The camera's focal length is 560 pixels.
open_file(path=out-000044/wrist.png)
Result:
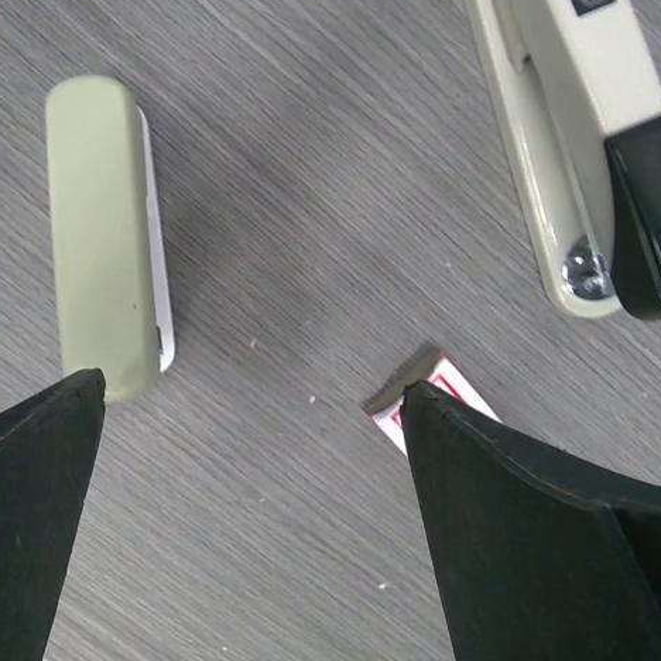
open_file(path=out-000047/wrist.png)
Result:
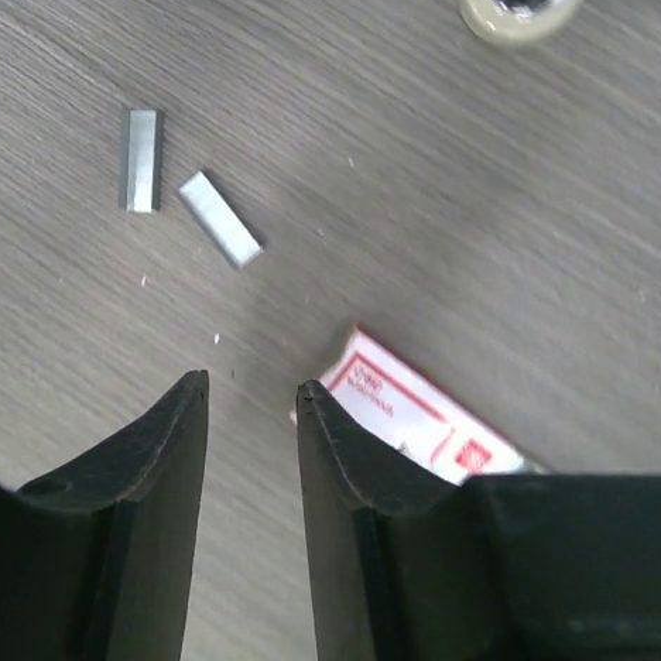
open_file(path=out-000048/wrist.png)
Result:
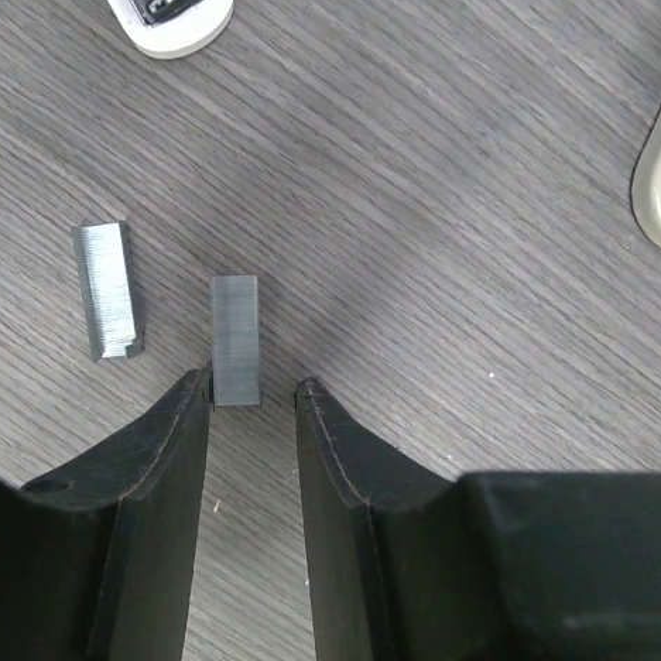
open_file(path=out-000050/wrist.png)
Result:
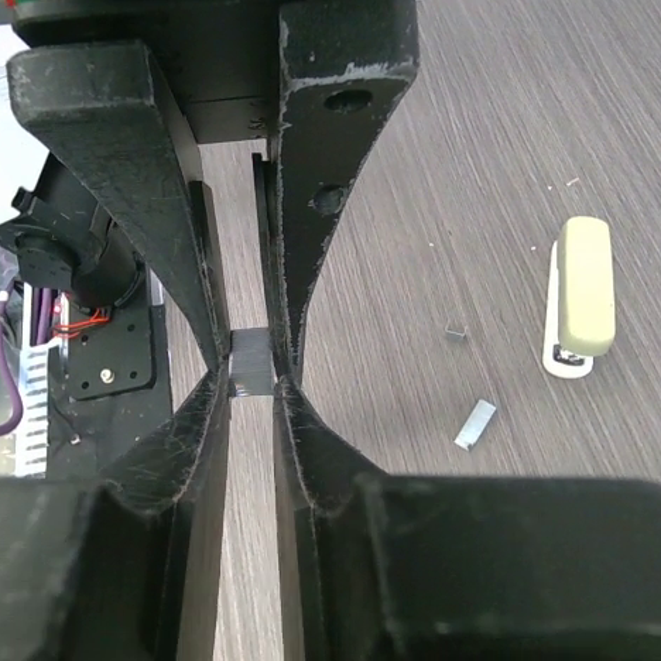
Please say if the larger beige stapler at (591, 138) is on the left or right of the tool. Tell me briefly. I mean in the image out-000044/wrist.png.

Should be right.

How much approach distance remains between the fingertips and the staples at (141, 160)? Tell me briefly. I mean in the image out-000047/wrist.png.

8.8cm forward.

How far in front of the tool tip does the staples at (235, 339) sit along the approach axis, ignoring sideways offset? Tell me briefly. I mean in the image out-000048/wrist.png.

Roughly 1.0cm ahead of the tips.

